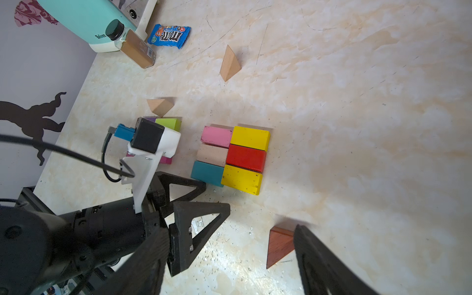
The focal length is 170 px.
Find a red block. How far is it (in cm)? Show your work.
Pixel: (248, 158)
Edge pixels: (227, 154), (264, 162)
Span in the image = sqrt((264 - 227)^2 + (162 - 154)^2) = 38 px
Actual span ≈ 6.3 cm
Distance from the camera = focal length * actual span / span in the image = 170 * 6.3 / 38 = 28.2 cm
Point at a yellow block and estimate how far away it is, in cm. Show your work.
Pixel: (243, 179)
Edge pixels: (222, 175), (260, 184)
Span in the image = sqrt((260 - 222)^2 + (184 - 175)^2) = 39 px
Actual span ≈ 6.3 cm
Distance from the camera = focal length * actual span / span in the image = 170 * 6.3 / 39 = 27.5 cm
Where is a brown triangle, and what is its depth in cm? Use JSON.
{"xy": [281, 247], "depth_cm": 20.2}
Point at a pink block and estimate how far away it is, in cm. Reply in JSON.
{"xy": [215, 136], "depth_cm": 29.7}
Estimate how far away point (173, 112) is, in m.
0.374
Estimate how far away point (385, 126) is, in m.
0.219
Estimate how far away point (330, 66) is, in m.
0.267
